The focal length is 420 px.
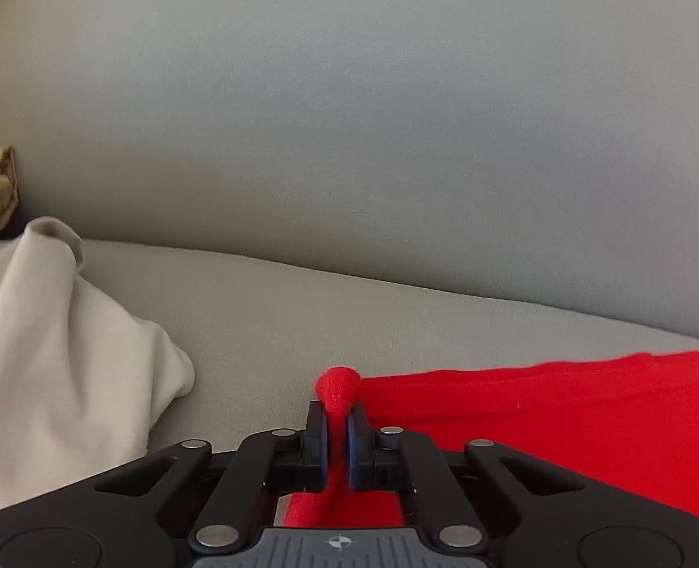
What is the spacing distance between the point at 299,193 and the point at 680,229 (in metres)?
0.259

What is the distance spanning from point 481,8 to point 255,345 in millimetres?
224

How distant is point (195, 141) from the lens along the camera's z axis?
237 mm

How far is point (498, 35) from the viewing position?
0.638 ft

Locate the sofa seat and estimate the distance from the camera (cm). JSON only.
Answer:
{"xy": [253, 313], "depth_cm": 20.9}

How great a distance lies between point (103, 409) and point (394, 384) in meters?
0.118

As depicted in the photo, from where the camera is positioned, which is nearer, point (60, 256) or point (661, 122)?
point (60, 256)

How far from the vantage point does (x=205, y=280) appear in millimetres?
221

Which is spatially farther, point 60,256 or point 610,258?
point 610,258

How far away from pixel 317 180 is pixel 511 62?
13.5 cm

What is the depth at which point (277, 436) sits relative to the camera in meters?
0.101

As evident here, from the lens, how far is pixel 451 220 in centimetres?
23.8

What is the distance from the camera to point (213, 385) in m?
0.178

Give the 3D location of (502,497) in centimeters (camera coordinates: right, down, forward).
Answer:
(3.0, 4.1, 6.9)

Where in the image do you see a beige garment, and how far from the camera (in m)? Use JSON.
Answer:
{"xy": [18, 358], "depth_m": 0.119}

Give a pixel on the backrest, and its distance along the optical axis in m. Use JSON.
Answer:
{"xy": [337, 118], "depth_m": 0.224}

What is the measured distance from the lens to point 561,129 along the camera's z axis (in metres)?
0.208

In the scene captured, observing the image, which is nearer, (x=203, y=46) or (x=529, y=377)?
(x=529, y=377)

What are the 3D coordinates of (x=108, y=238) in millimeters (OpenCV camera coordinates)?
(-177, -36, 268)

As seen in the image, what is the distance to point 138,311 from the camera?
0.200m
